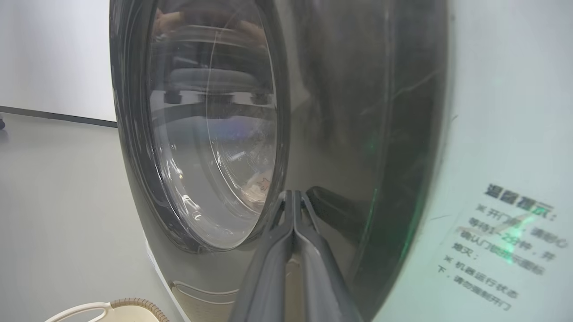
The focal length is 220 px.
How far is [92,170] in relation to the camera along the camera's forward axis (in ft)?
2.801

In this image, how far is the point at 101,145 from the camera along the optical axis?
1050mm

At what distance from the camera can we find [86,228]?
0.607 m

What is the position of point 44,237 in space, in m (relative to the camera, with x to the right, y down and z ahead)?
(-0.639, 0.205, 0.550)

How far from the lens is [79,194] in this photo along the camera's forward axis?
725 mm

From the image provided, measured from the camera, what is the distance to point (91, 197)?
0.727m

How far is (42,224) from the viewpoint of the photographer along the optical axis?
1.919 feet

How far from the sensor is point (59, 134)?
1053 millimetres

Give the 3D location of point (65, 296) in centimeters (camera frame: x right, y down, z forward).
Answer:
(-46.2, 28.6, 43.2)

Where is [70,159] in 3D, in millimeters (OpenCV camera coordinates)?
(-903, -2, 892)

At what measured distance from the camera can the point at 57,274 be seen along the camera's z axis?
47.0cm

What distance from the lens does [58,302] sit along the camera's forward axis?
417 mm
